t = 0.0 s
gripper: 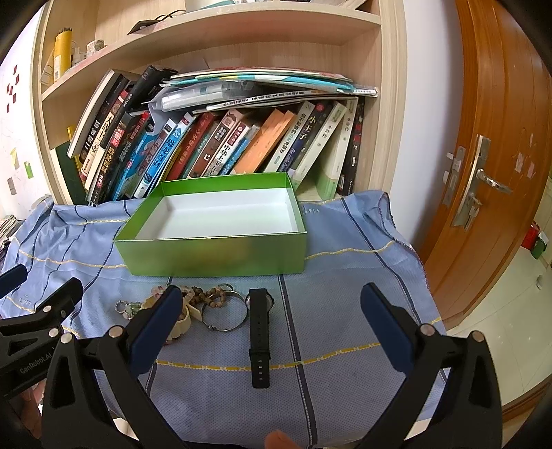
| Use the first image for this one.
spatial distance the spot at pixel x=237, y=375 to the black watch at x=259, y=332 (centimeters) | 5.7 |
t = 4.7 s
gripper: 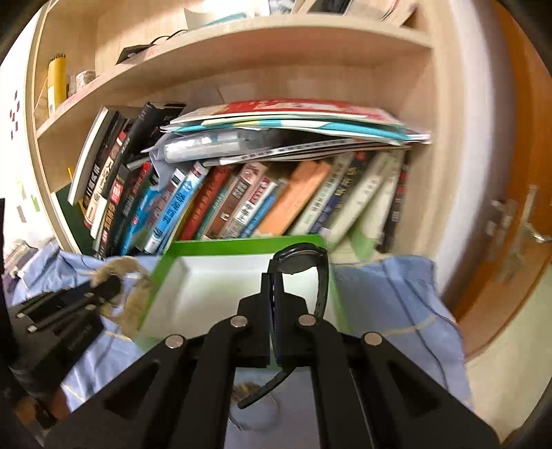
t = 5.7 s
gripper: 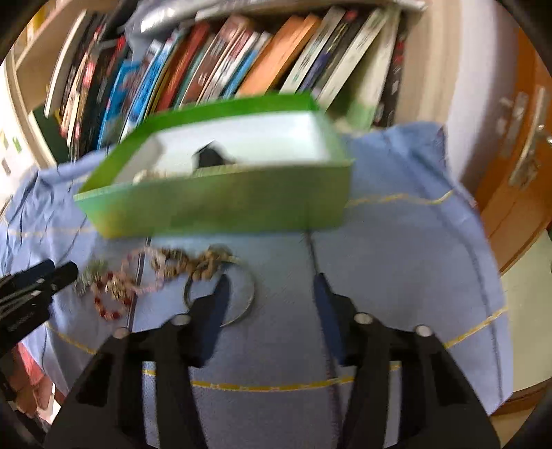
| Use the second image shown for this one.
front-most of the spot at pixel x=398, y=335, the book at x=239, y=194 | spot at pixel x=398, y=335 |
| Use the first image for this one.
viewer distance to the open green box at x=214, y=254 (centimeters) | 26.2 |
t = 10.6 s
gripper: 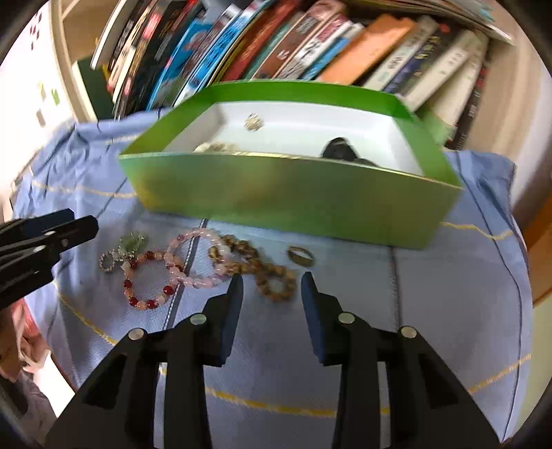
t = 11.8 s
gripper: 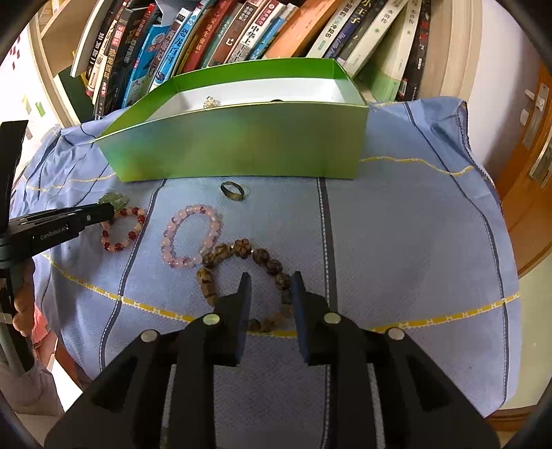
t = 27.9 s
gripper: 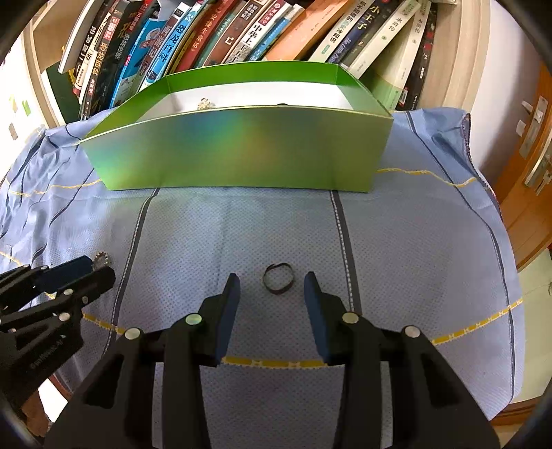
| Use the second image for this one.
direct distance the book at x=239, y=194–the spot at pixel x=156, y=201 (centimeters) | 15.9 |
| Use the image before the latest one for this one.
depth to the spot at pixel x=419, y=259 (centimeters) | 13.1 |
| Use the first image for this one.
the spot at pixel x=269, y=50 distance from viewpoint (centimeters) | 40.6 |
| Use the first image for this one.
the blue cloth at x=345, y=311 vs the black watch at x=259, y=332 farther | blue cloth |
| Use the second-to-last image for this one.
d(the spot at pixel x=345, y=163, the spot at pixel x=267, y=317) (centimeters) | 13.4 |
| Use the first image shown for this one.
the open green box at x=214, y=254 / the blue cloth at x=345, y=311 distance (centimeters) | 18.2 |
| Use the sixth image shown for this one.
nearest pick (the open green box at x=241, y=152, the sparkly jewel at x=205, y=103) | open green box |
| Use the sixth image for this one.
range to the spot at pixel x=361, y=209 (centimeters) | 16.2 |
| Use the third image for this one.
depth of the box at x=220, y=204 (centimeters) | 16.5 |
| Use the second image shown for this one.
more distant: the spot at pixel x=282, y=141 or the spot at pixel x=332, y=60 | spot at pixel x=332, y=60 |
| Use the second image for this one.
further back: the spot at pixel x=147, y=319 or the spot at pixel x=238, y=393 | spot at pixel x=147, y=319 |
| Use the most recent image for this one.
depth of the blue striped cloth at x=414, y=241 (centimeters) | 14.1 |
